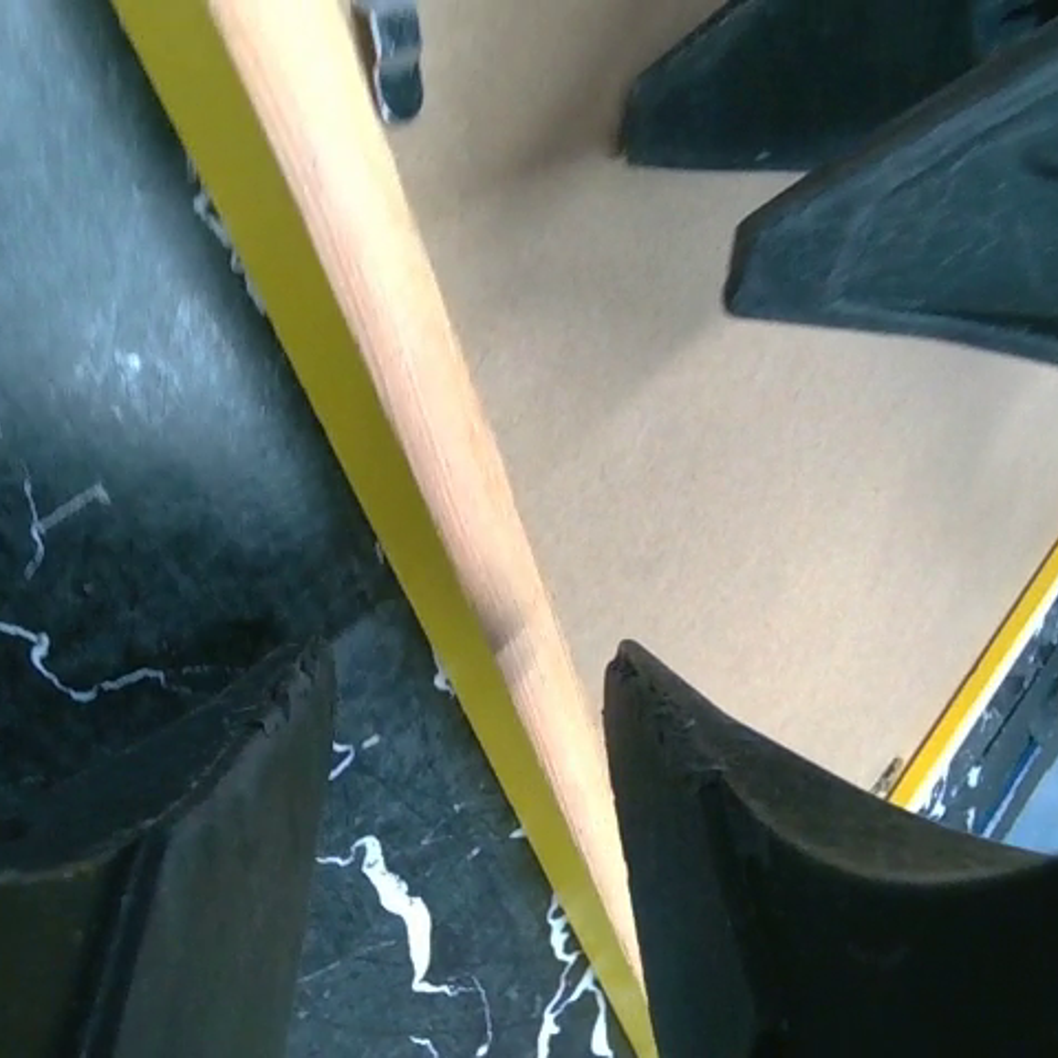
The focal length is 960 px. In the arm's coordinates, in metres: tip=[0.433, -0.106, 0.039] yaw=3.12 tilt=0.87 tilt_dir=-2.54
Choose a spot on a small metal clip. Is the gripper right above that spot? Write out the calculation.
Small metal clip: at (395, 49)
Where the gripper would land: (398, 616)
Error right in the picture ~ -0.004 m
Error up in the picture ~ 0.085 m
Picture right, in the arm's axes = (cos(yaw), sin(yaw)) = (cos(3.12), sin(3.12)) = (-1.000, 0.022)
Picture up, in the arm's axes = (-sin(yaw), cos(yaw)) = (-0.022, -1.000)
Move = error right * picture right + error up * picture up = -0.004 * (-1.000, 0.022) + 0.085 * (-0.022, -1.000) = (0.002, -0.085) m
Target = tip + move = (0.433, -0.106) + (0.002, -0.085) = (0.435, -0.191) m
Distance to move = sqrt(0.002**2 + (-0.085)**2) = 0.085 m
Lined up (within 0.02 m)? 0.085 >= 0.02, so no
